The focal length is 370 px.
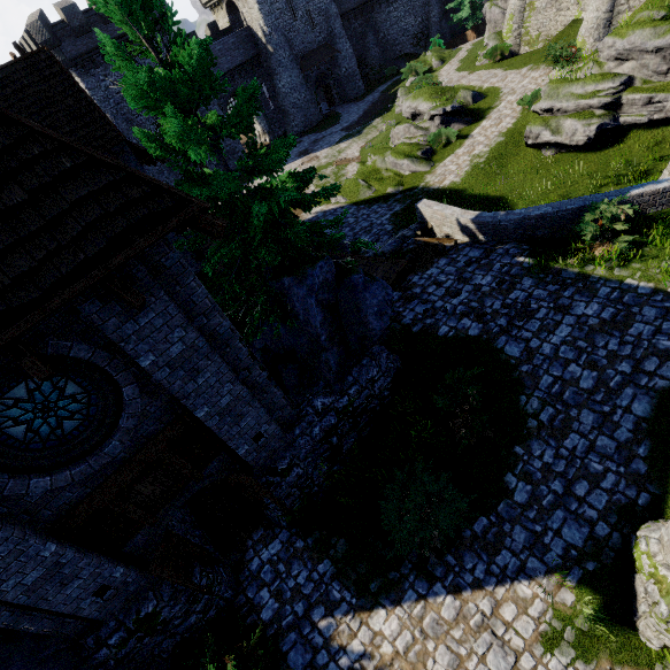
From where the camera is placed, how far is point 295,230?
8357 millimetres

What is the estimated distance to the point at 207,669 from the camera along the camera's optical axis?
260 inches

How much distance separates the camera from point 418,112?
2626 centimetres

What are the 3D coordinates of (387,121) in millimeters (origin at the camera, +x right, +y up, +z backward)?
(4842, 19645, -34655)

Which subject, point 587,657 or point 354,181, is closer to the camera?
point 587,657

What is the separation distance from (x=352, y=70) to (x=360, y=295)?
167 feet

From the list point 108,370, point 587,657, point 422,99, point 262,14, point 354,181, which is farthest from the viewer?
point 262,14

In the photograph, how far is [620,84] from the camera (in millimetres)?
15659

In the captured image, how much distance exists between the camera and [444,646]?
7.03 metres

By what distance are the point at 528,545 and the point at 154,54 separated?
1261 centimetres

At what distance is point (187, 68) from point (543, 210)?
9.96 metres

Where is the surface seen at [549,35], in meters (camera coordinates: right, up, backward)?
(15.17, 21.14, -26.79)

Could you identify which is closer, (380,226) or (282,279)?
(282,279)

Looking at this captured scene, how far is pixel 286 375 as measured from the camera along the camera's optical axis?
30.6ft

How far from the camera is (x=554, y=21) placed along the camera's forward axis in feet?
86.2

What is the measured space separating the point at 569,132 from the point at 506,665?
64.4 feet

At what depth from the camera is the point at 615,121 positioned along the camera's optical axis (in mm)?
16132

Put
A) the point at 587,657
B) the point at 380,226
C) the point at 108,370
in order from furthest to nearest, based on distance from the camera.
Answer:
the point at 380,226 → the point at 587,657 → the point at 108,370

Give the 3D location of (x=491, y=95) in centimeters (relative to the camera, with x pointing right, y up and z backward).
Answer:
(984, 1504, -2378)

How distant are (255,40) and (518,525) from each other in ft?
173

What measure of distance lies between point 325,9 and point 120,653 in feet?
189

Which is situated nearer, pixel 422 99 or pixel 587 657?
pixel 587 657

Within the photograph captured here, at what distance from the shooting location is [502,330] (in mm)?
9575
